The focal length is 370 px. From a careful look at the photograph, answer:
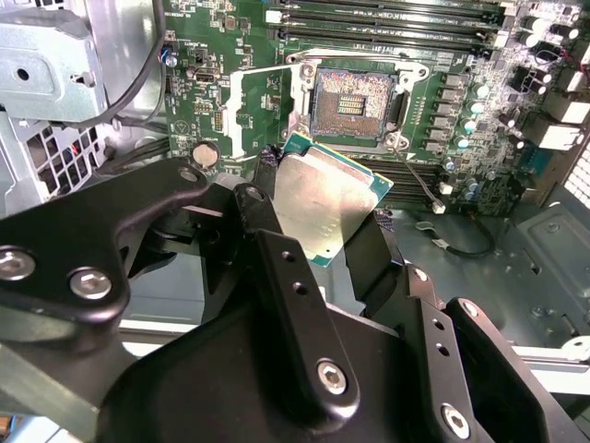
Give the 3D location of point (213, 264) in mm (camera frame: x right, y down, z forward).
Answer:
(-25, 14, 111)

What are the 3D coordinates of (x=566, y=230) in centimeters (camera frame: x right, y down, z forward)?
(19.1, 0.7, 25.2)

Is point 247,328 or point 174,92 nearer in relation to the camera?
point 247,328

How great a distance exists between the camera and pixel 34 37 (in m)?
0.181

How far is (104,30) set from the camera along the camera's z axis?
26.2 cm

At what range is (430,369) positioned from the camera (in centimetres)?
7.7

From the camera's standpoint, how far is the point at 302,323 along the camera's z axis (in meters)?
0.072

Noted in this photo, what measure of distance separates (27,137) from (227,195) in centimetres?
18.0

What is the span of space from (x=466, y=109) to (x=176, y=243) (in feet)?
0.833

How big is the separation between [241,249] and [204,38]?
0.210 meters

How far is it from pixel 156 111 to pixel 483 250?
0.275m

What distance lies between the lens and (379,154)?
11.83 inches

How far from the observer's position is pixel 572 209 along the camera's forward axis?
0.854 feet

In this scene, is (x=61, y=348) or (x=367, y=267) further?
(x=367, y=267)

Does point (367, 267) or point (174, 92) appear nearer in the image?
point (367, 267)

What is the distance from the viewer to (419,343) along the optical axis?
8.5 centimetres

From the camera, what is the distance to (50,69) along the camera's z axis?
0.621 ft
